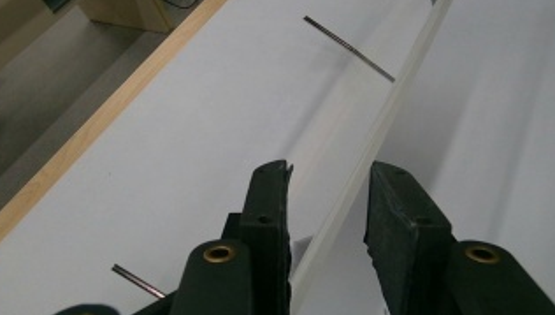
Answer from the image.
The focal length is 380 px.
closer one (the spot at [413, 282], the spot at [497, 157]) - The spot at [413, 282]
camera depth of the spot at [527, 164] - 30 centimeters
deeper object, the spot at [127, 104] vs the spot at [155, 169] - The spot at [127, 104]
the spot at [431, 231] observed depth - 7 centimeters
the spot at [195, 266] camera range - 7 centimeters
